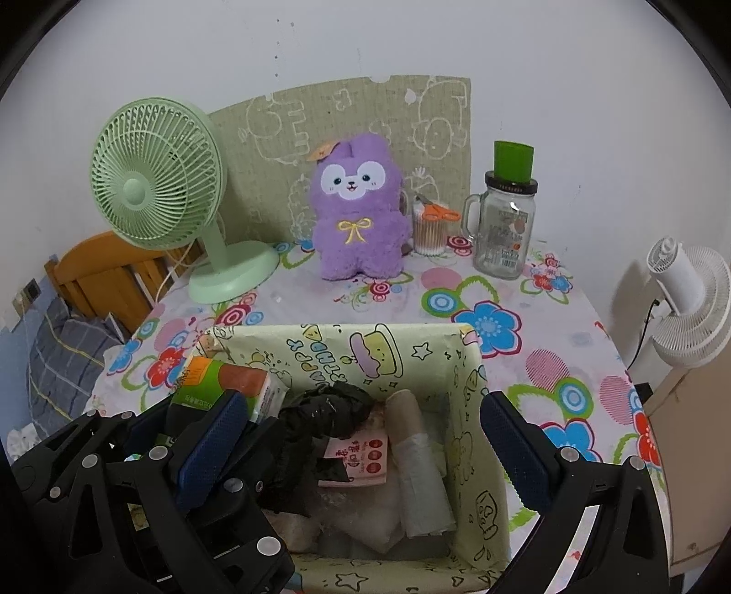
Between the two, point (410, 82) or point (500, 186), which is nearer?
point (500, 186)

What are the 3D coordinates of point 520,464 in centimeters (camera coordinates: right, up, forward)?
(5.1, -4.9, 7.2)

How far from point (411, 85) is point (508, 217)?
25.5 cm

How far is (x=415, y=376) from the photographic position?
0.198m

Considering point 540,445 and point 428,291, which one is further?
point 428,291

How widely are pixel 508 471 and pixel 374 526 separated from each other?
0.101m

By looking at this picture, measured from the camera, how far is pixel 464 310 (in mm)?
327

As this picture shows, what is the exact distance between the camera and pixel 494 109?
1.068 ft

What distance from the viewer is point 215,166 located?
260 millimetres

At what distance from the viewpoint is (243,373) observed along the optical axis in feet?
0.406

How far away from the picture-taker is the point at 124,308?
67.8 cm

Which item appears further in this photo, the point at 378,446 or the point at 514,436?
the point at 378,446

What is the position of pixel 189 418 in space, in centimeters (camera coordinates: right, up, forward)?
(-8.3, -5.0, 10.8)

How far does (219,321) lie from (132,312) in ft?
2.086

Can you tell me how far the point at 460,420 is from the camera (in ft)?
0.500

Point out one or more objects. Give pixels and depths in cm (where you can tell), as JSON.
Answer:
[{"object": "purple plush toy", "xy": [359, 210], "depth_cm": 35.4}, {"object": "pink packet", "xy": [361, 457], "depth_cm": 15.8}, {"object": "glass jar mug", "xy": [505, 228]}, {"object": "crumpled black bag", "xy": [320, 411], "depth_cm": 16.2}, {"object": "basket", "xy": [471, 411], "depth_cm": 13.9}, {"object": "white fan", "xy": [685, 301]}]

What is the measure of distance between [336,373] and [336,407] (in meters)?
0.037

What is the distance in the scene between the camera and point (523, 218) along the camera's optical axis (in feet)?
0.999
